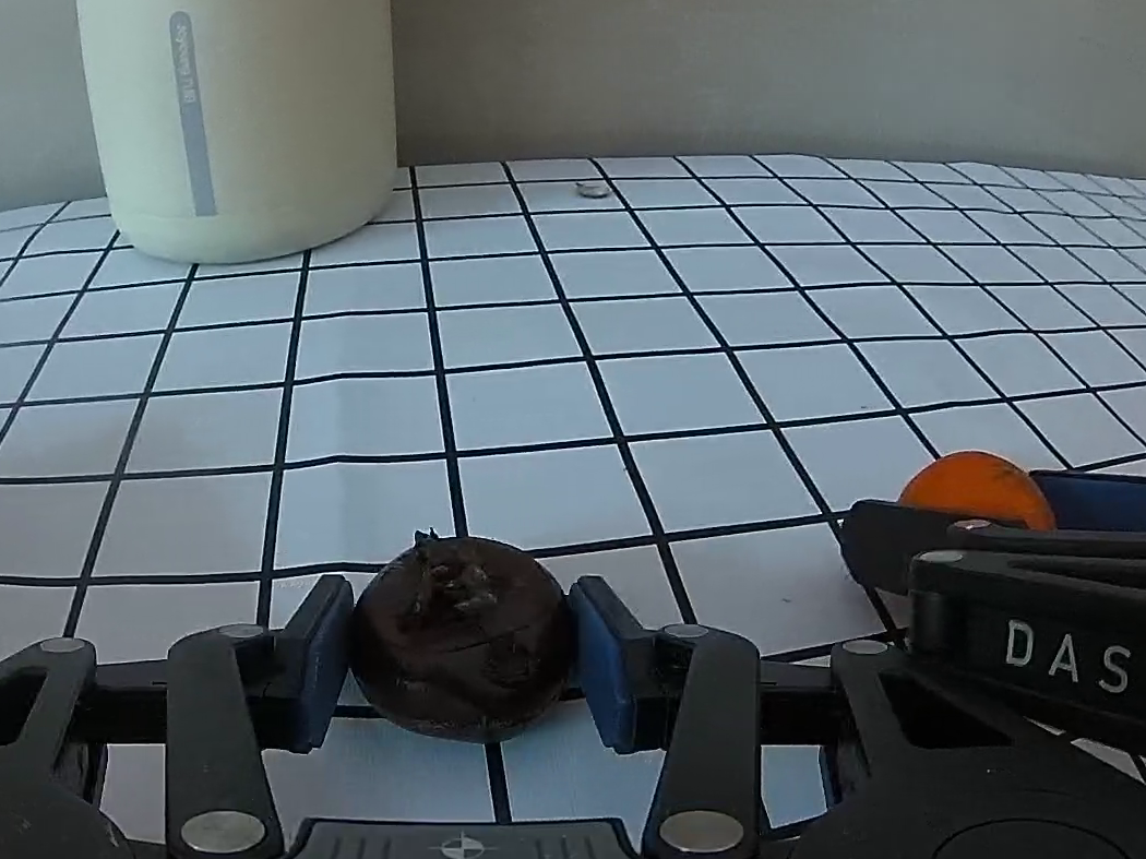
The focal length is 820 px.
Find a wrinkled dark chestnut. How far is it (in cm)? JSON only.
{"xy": [460, 652], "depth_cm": 12.5}
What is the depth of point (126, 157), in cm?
29.7
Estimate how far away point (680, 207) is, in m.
0.36
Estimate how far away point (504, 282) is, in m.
0.30
